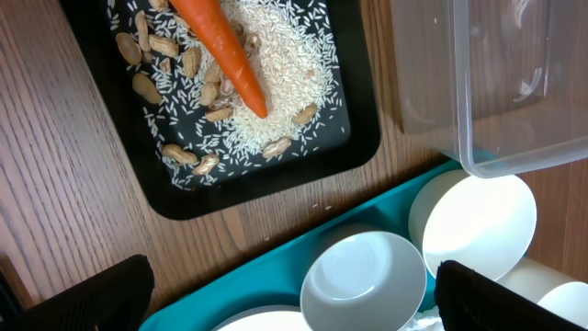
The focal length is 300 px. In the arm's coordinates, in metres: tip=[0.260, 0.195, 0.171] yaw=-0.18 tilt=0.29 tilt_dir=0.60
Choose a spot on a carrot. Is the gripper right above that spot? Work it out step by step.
Carrot: at (200, 13)
Where the gripper would land: (253, 154)
Offset right in the picture ~ -0.034 m
Offset up in the picture ~ 0.105 m
Picture right, in the arm's axes = (cos(yaw), sin(yaw)) = (cos(-0.18), sin(-0.18)) = (0.984, -0.179)
Picture up, in the arm's axes = (-sin(yaw), cos(yaw)) = (0.179, 0.984)
Move = offset right * picture right + offset up * picture up = -0.034 * (0.984, -0.179) + 0.105 * (0.179, 0.984) = (-0.015, 0.109) m
New position = tip + move = (0.260, 0.195) + (-0.015, 0.109) = (0.245, 0.304) m
Length of the move = sqrt((-0.015)**2 + 0.109**2) = 0.110 m
Lined up (within 0.02 m)? 0.110 >= 0.02, so no
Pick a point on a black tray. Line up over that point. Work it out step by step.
Black tray: at (180, 205)
Where the gripper would land: (253, 154)
Offset right in the picture ~ -0.060 m
Offset up in the picture ~ -0.036 m
Picture right, in the arm's axes = (cos(yaw), sin(yaw)) = (cos(-0.18), sin(-0.18)) = (0.984, -0.179)
Picture up, in the arm's axes = (-sin(yaw), cos(yaw)) = (0.179, 0.984)
Move = offset right * picture right + offset up * picture up = -0.060 * (0.984, -0.179) + (-0.036) * (0.179, 0.984) = (-0.065, -0.025) m
New position = tip + move = (0.260, 0.195) + (-0.065, -0.025) = (0.195, 0.170) m
Length of the move = sqrt((-0.065)**2 + (-0.025)**2) = 0.070 m
Lined up before the move (within 0.02 m)? 0.070 >= 0.02, so no
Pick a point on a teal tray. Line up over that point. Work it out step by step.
Teal tray: at (264, 283)
Where the gripper would land: (253, 154)
Offset right in the picture ~ 0.008 m
Offset up in the picture ~ -0.133 m
Picture right, in the arm's axes = (cos(yaw), sin(yaw)) = (cos(-0.18), sin(-0.18)) = (0.984, -0.179)
Picture up, in the arm's axes = (-sin(yaw), cos(yaw)) = (0.179, 0.984)
Move = offset right * picture right + offset up * picture up = 0.008 * (0.984, -0.179) + (-0.133) * (0.179, 0.984) = (-0.016, -0.132) m
New position = tip + move = (0.260, 0.195) + (-0.016, -0.132) = (0.244, 0.063) m
Length of the move = sqrt((-0.016)**2 + (-0.132)**2) = 0.133 m
Lined up before the move (within 0.02 m)? 0.133 >= 0.02, so no
